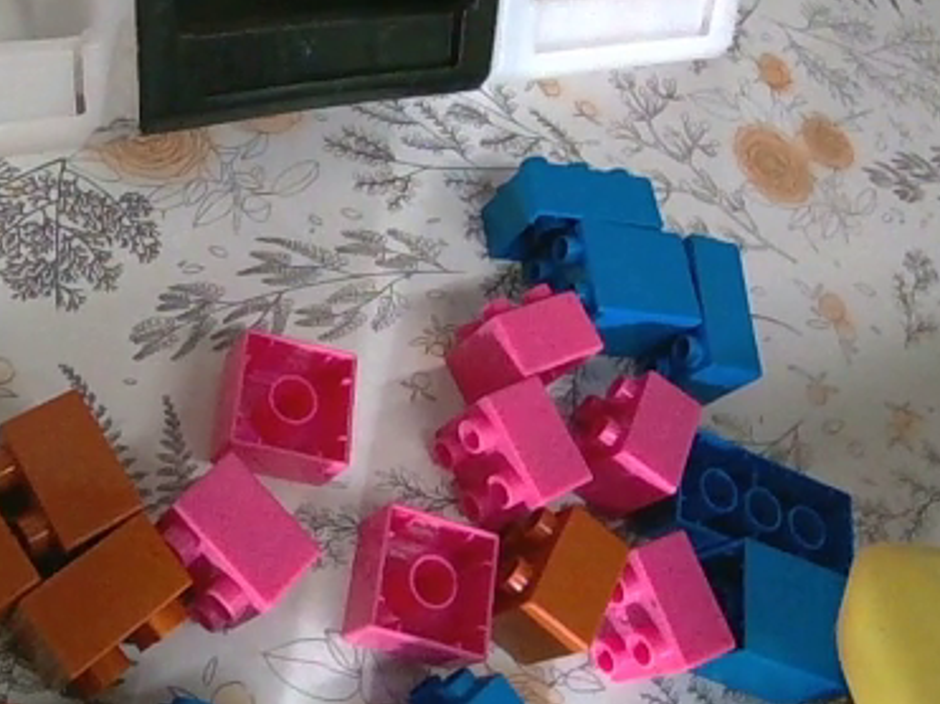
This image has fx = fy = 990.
which way does the pink brick at <247, 548> need to move to get to the orange-brown brick at <561, 558>? left or right?
right
Is the orange-brown brick at <561, 558> over 63 mm across?
no
